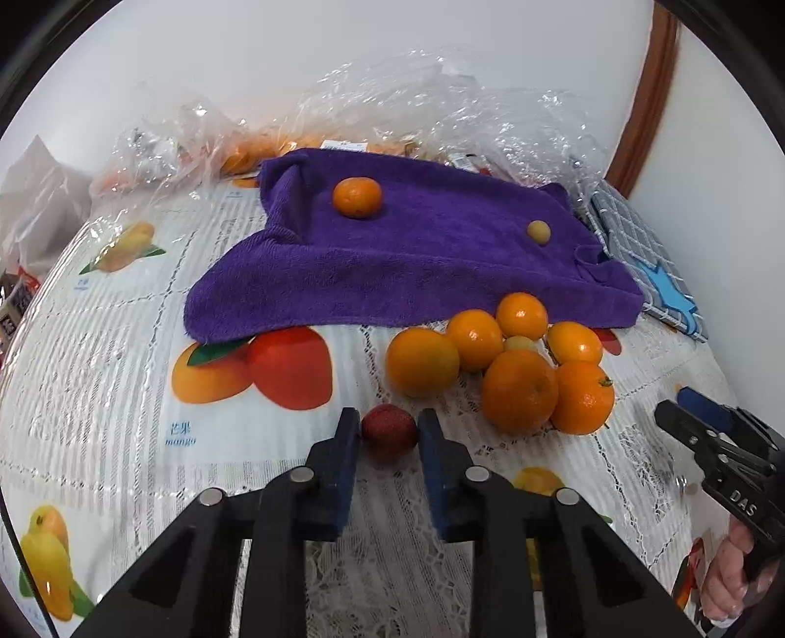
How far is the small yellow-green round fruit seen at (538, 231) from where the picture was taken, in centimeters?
27.2

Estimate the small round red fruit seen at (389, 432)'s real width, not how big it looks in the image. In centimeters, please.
2.2

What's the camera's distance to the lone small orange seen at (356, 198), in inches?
8.6

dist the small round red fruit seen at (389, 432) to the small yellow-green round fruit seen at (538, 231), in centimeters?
26.8

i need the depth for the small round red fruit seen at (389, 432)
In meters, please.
0.112

